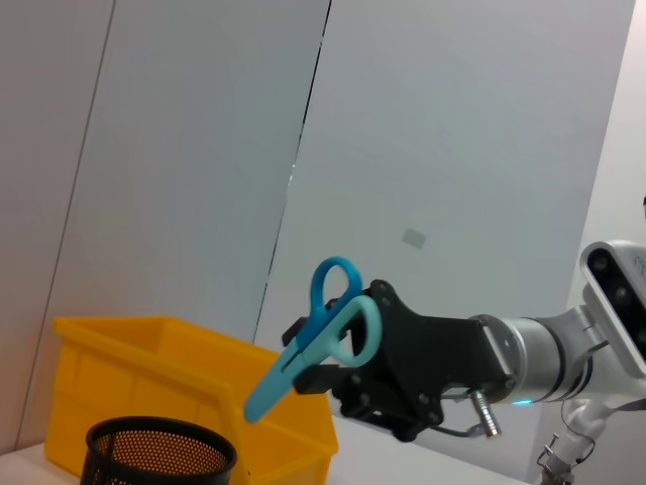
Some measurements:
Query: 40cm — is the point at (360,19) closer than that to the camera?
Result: nope
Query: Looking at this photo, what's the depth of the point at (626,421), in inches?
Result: 89.6in
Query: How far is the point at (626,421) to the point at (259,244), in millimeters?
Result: 1968mm
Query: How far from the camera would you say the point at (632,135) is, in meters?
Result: 2.377m
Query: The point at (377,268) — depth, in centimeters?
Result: 86.4cm
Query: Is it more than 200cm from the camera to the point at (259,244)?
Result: nope
